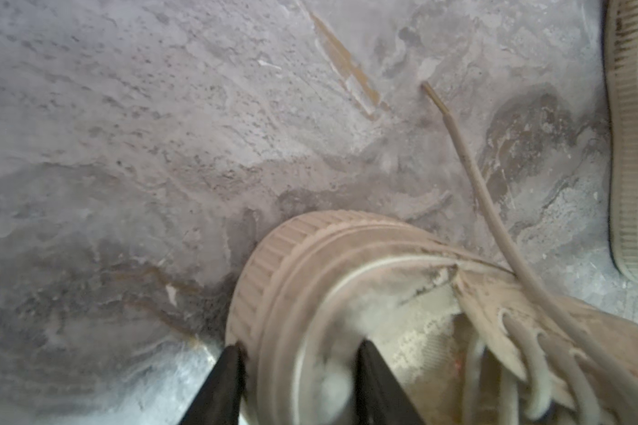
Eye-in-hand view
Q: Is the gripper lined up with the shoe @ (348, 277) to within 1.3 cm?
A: no
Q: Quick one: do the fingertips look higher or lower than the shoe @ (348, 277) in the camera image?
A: lower
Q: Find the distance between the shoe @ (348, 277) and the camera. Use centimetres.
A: 8.8
